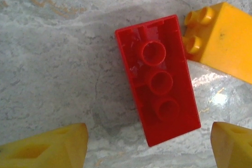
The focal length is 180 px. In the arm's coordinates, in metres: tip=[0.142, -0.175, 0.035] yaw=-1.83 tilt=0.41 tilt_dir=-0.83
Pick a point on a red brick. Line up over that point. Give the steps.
Red brick: pixel (157, 79)
Where the gripper would land: (147, 130)
Offset right in the image ≈ 0.006 m
Offset up in the image ≈ 0.027 m
Image right, in the arm's axes = (cos(yaw), sin(yaw)) = (cos(-1.83), sin(-1.83)) = (-0.256, -0.967)
Image up, in the arm's axes = (-sin(yaw), cos(yaw)) = (0.967, -0.256)
Move = offset right · image right + offset up · image up = 0.006 · (-0.256, -0.967) + 0.027 · (0.967, -0.256) = (0.025, -0.013) m
New position = tip + move = (0.142, -0.175) + (0.025, -0.013) = (0.167, -0.188) m
Distance to move = √(0.025² + (-0.013)²) = 0.028 m
Lined up already (within 0.02 m)? 0.028 ≥ 0.02, so no
